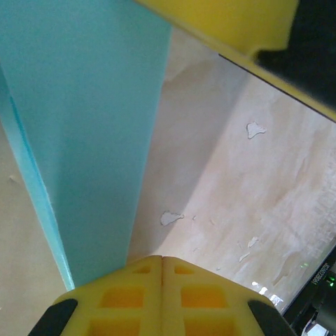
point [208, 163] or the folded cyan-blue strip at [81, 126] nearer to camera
folded cyan-blue strip at [81, 126]
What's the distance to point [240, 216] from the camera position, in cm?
13.4
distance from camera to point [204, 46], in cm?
8.0
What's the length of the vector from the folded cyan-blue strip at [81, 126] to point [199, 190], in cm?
5.6
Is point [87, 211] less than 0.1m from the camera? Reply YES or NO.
YES
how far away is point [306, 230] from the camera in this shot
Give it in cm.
23.5
